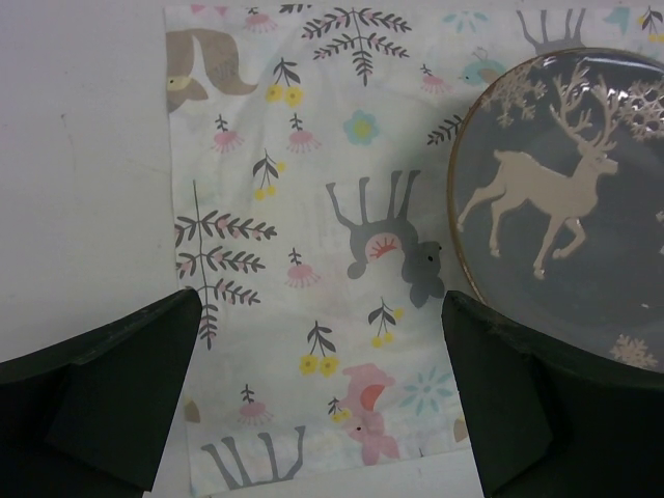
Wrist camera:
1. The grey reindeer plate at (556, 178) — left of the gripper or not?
nope
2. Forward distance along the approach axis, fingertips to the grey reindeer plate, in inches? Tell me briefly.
The grey reindeer plate: 5.9 inches.
